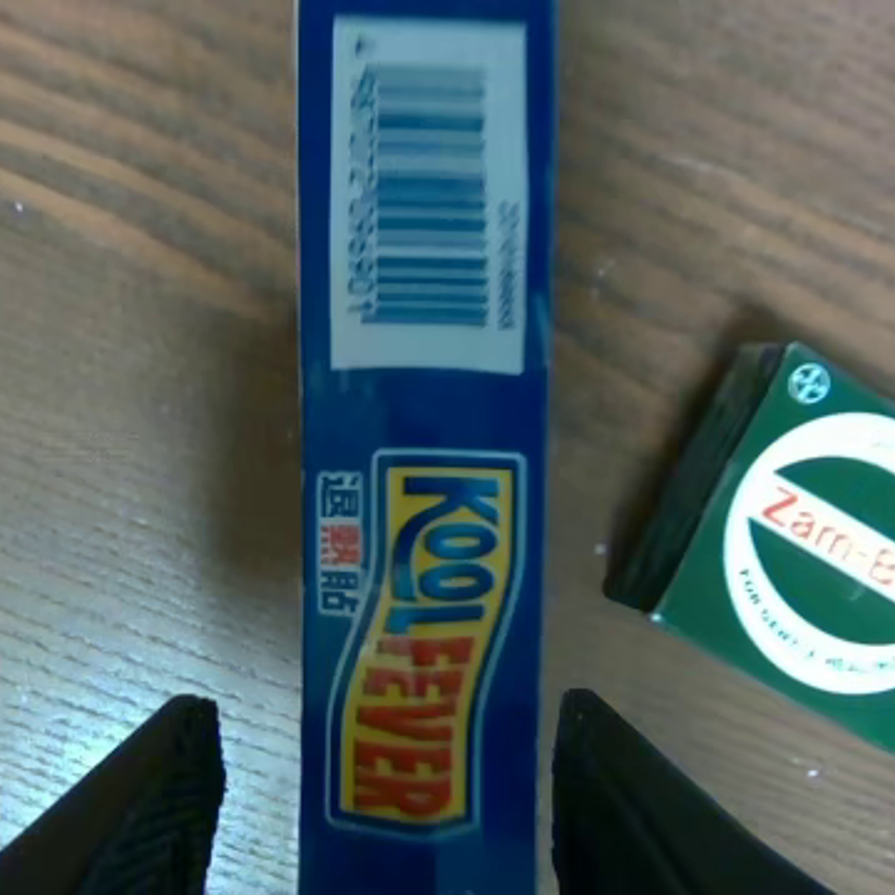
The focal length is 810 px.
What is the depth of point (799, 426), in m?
0.159
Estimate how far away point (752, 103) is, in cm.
18.7
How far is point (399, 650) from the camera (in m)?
0.070
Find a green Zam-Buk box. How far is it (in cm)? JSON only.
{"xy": [816, 560], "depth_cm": 15.7}
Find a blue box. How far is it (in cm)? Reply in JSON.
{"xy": [423, 70], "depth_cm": 7.4}
